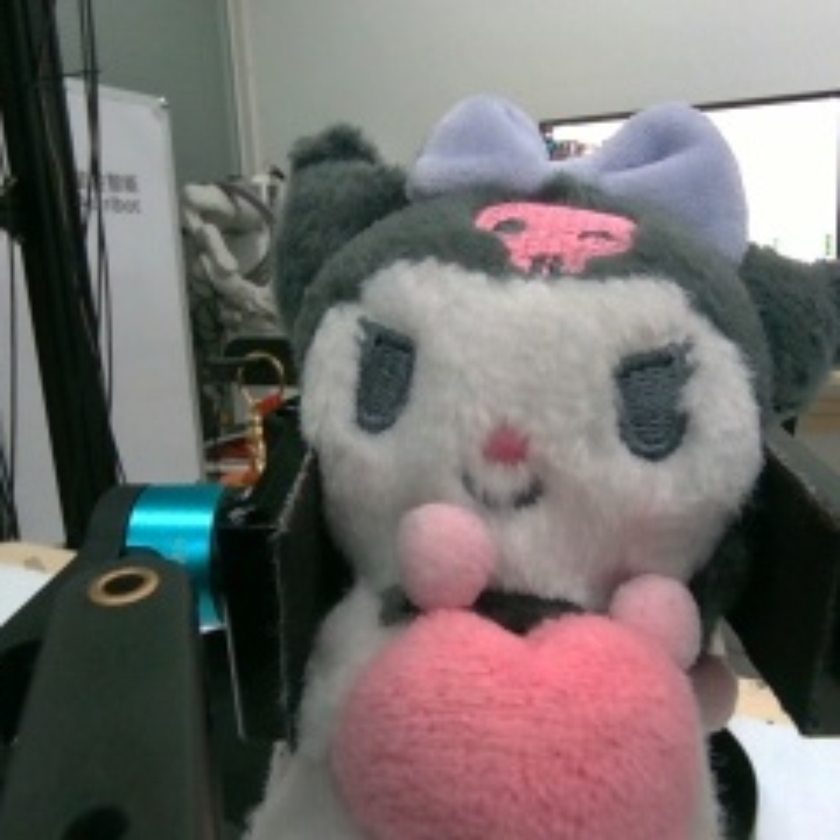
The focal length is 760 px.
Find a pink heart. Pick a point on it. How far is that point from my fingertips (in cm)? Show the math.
Where the fingertips would meet: pixel (501, 463), depth ≈ 11.2 cm
Pink heart: pixel (519, 736), depth ≈ 5.1 cm
Forward = object depth - fingertip depth = 5.1 - 11.2 = -6.1 cm
Right of the fingertips ≈ -0.4 cm
Down from the fingertips ≈ 1.5 cm
Total distance = sqrt(forward^2 + right^2 + down^2) = sqrt((-6.1)^2 + (-0.4)^2 + 1.5^2) = 6.3 cm
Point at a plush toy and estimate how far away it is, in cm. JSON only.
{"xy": [558, 341], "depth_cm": 6.5}
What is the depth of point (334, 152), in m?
0.103
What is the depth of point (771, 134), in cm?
154.6
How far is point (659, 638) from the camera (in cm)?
6.2
